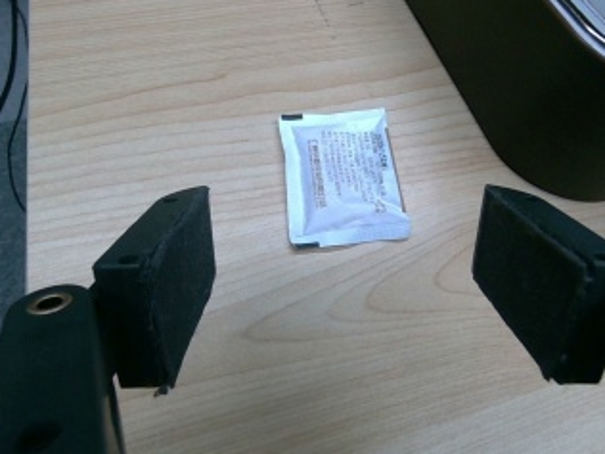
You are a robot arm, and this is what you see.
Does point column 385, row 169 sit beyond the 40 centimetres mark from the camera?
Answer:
Nope
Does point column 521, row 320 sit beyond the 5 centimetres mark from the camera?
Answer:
Yep
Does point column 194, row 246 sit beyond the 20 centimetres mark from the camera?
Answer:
Nope
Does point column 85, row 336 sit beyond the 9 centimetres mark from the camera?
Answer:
Nope
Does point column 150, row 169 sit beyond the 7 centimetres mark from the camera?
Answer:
Yep
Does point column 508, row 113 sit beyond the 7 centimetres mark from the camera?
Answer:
Yep
